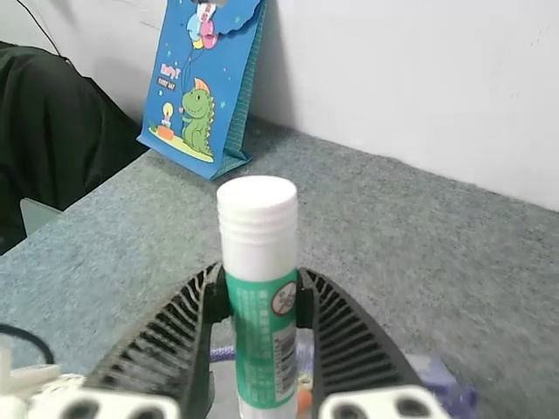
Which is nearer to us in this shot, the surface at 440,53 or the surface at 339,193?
The surface at 440,53
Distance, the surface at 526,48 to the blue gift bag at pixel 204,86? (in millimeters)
~413 millimetres
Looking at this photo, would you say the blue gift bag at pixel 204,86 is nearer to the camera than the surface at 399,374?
Nope
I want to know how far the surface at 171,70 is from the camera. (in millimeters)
~627 millimetres
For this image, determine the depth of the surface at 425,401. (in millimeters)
~75 millimetres
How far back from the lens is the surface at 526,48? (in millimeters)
~374 millimetres
